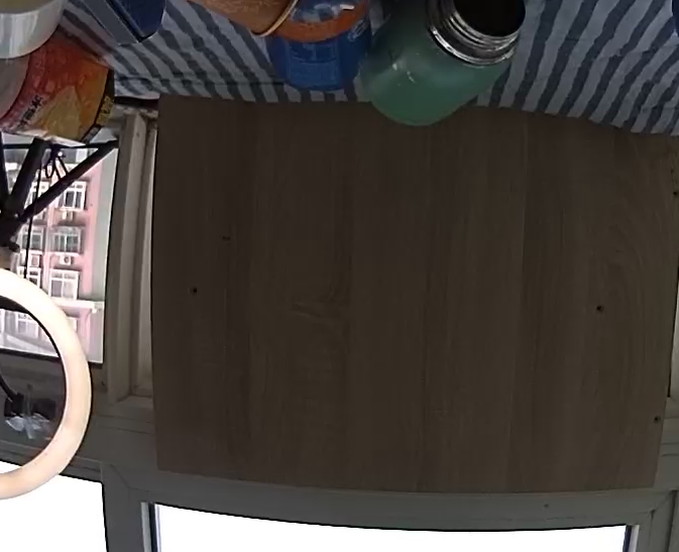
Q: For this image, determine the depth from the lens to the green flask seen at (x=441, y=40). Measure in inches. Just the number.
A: 12.2
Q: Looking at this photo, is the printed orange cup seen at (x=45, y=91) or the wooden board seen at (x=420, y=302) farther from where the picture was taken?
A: wooden board
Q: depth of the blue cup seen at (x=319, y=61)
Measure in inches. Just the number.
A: 12.9
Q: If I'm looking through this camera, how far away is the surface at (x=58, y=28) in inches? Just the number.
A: 16.6
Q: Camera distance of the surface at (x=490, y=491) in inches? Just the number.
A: 24.1
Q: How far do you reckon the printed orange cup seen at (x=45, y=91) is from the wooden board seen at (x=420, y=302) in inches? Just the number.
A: 15.3
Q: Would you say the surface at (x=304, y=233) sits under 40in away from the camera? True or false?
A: true
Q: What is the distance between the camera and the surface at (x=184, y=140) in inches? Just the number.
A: 24.0
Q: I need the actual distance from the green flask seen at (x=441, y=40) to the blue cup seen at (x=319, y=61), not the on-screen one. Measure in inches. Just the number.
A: 2.7
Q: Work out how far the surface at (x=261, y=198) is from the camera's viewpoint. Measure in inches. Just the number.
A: 23.9
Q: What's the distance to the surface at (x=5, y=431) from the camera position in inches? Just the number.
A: 26.4
